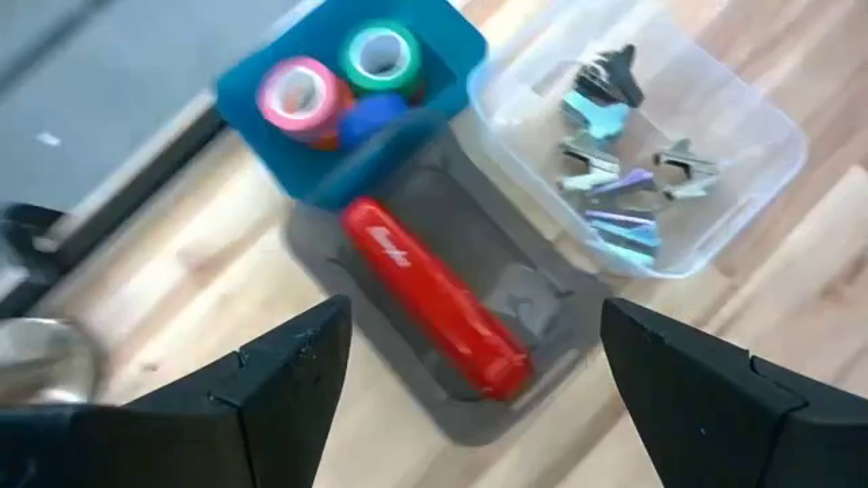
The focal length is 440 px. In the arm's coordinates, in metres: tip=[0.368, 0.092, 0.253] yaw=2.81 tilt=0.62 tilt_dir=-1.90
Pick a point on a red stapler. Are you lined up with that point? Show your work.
Red stapler: at (434, 298)
Spot straight below the gripper: (454, 352)
Offset right in the picture ≈ -0.012 m
Offset up in the picture ≈ 0.034 m
Picture right, in the arm's axes = (cos(yaw), sin(yaw)) = (cos(2.81), sin(2.81)) = (-0.946, 0.326)
Picture up, in the arm's axes = (-sin(yaw), cos(yaw)) = (-0.326, -0.946)
Move = offset right × picture right + offset up × picture up = -0.012 × (-0.946, 0.326) + 0.034 × (-0.326, -0.946) = (0.000, -0.036) m
New position = tip + move = (0.368, 0.092) + (0.000, -0.036) = (0.368, 0.056) m
Length of the move = √(0.000² + (-0.036)²) = 0.036 m
Lined up (within 0.02 m)? 0.036 ≥ 0.02, so no
